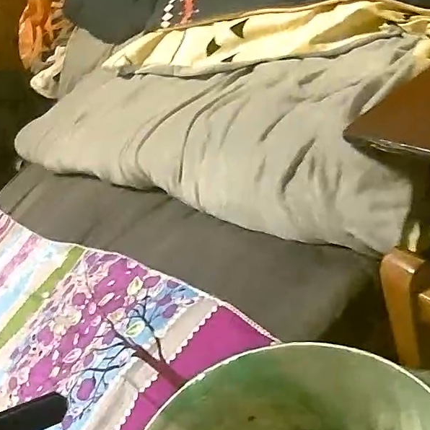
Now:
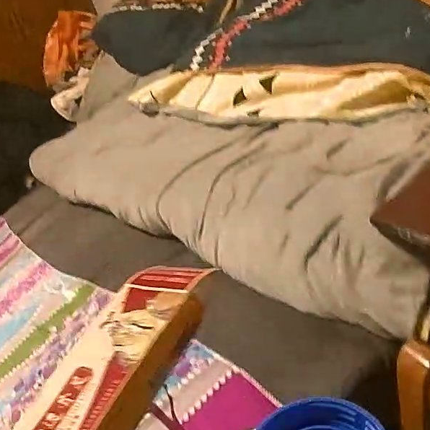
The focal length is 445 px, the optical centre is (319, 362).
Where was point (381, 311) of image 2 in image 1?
[363, 228]
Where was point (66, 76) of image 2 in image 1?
[42, 57]
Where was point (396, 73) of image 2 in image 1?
[366, 3]
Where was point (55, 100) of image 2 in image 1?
[34, 81]
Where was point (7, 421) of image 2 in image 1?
[5, 390]
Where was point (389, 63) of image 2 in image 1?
out of view
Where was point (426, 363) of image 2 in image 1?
[411, 270]
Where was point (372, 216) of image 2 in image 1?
[345, 132]
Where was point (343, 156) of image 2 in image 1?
[316, 85]
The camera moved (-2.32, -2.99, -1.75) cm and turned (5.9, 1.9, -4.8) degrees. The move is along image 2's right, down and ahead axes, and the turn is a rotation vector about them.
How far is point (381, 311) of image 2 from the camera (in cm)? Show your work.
Same point in image 1: (363, 228)
Lens distortion: too large to triangulate
Estimated depth ≈ 42.7 cm
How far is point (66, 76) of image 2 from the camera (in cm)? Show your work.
Same point in image 1: (42, 57)
Lens distortion: too large to triangulate
Estimated depth ≈ 137.4 cm
